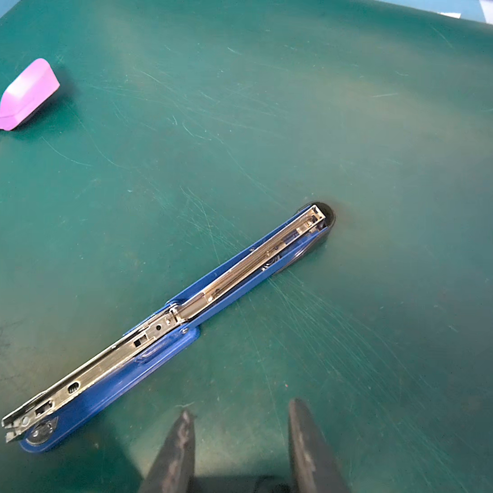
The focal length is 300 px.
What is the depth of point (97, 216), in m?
0.304
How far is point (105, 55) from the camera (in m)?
0.403
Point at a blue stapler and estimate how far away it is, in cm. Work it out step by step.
Pixel: (172, 322)
Opposite edges: (14, 442), (334, 217)
Size in the image = √((334 - 14)² + (442 - 217)²) = 391 px
Physical size ≈ 27.5 cm
Distance = focal length · physical size / size in the image = 300 · 27.5 / 391 = 21.1 cm
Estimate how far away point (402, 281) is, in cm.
23.7
